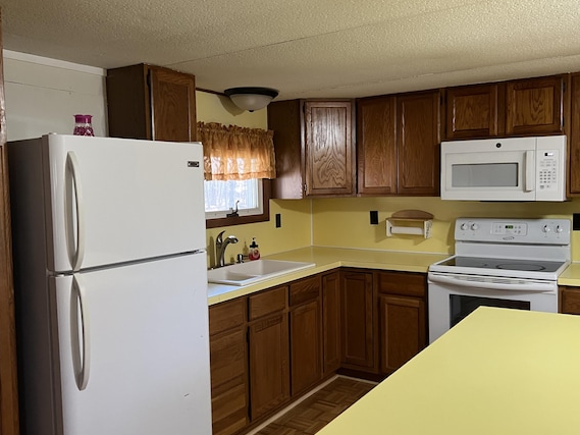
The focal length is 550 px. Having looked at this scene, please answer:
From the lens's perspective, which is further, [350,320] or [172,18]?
[350,320]

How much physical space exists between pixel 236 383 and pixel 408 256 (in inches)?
63.8

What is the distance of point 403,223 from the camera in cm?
410

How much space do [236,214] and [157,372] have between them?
1.65m

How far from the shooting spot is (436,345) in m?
1.75

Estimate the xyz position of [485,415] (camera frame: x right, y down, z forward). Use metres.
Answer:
(0.45, 0.45, 1.25)

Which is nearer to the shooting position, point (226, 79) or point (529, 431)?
point (529, 431)

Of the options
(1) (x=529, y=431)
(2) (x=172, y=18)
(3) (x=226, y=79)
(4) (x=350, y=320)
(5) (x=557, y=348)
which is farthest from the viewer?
(4) (x=350, y=320)

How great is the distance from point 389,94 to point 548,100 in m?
1.02

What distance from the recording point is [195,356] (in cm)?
244

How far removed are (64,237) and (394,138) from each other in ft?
8.18

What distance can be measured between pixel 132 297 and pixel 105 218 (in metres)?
0.33

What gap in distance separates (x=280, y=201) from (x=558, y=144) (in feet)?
6.42

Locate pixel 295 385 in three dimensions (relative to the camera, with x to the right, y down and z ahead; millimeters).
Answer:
(32, 1061, 3456)

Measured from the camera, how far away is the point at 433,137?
3.63 metres

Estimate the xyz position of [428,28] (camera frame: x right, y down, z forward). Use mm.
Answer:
(570, -779, 2235)

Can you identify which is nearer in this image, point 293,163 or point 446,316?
point 446,316

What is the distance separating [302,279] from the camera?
136 inches

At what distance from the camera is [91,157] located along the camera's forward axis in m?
1.98

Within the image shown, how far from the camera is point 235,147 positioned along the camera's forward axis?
364 centimetres

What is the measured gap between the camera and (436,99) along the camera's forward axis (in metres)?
3.59

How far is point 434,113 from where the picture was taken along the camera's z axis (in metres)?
3.61

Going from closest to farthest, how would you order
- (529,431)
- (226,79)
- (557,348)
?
(529,431) → (557,348) → (226,79)
